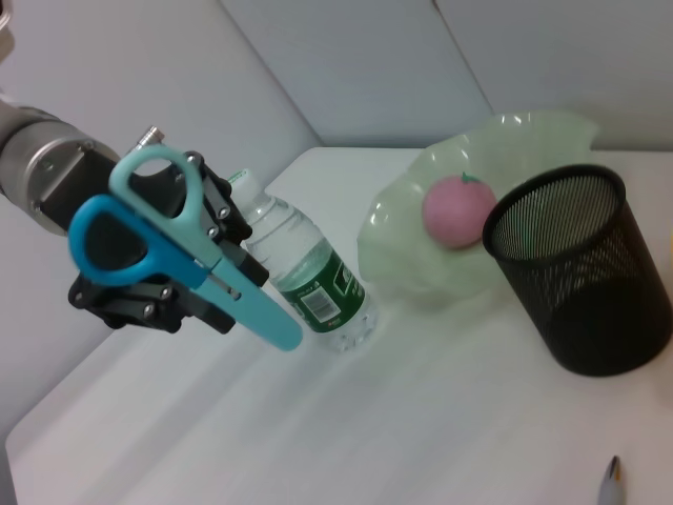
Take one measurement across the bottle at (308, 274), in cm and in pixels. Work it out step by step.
Actual size ≈ 18.0 cm
Endpoints: (234, 176), (360, 342)
Apparent size = √((360 − 234)² + (342 − 176)²) = 208 px
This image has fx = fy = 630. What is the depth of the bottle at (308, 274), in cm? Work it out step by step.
Depth = focal length × actual size ÷ apparent size = 630 × 18.0 ÷ 208 = 54.5 cm
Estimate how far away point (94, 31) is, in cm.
84.0
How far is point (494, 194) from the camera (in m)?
0.592
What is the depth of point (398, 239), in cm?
59.5
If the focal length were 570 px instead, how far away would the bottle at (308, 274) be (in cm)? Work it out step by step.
Depth = focal length × actual size ÷ apparent size = 570 × 18.0 ÷ 208 = 49.3 cm
